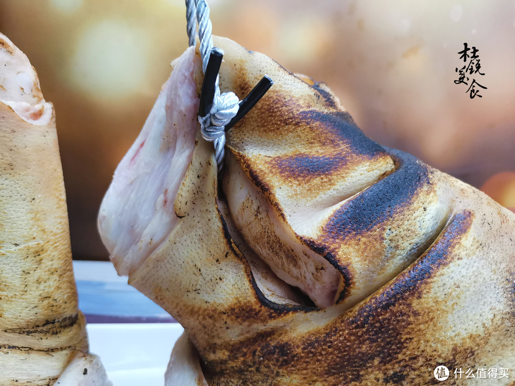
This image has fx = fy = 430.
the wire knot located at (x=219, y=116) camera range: 15 centimetres
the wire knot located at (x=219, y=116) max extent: 2 centimetres
